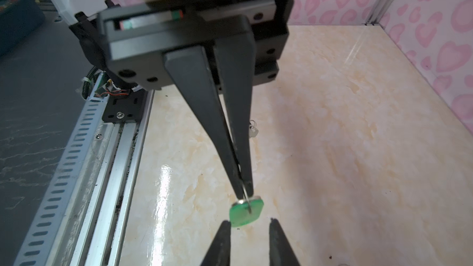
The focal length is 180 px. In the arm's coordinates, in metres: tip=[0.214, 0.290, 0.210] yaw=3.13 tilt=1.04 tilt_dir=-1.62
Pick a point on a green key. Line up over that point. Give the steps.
Green key: pixel (244, 212)
Going straight down, the gripper lands at: (239, 243)
Error right in the image ≈ -0.001 m
Error up in the image ≈ 0.009 m
Image right, in the arm's axes = (cos(yaw), sin(yaw)) = (cos(3.13), sin(3.13)) = (-1.000, 0.012)
Image up, in the arm's axes = (-sin(yaw), cos(yaw)) = (-0.012, -1.000)
Move = error right × image right + error up × image up = -0.001 × (-1.000, 0.012) + 0.009 × (-0.012, -1.000) = (0.001, -0.009) m
New position = tip + move = (0.214, 0.290) + (0.001, -0.009) = (0.215, 0.281) m
Distance to move = √(0.001² + (-0.009)²) = 0.009 m
Lined up before moving (within 0.02 m)? 0.009 < 0.02, so yes
